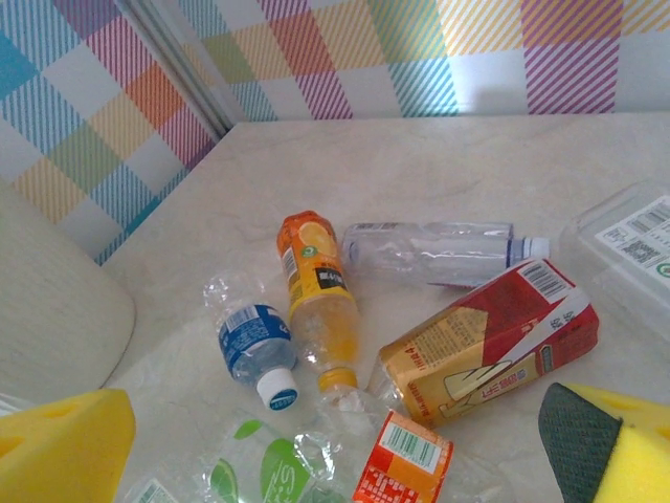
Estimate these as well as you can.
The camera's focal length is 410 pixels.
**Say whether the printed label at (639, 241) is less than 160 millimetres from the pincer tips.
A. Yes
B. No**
B.

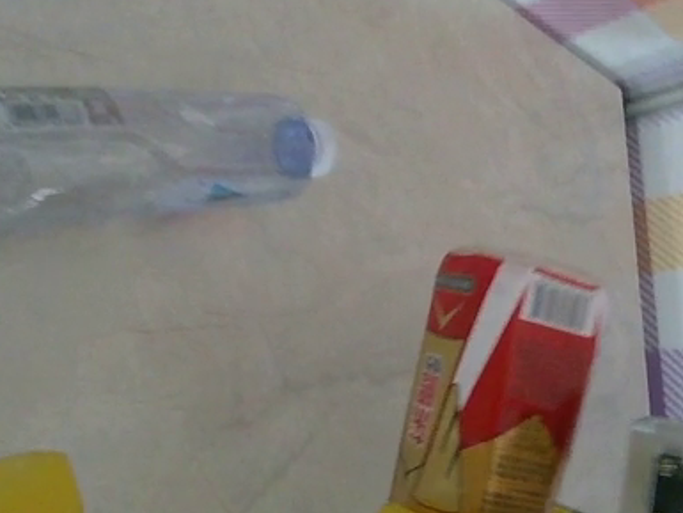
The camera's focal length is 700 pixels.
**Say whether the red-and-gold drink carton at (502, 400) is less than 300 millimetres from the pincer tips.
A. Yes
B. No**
A.

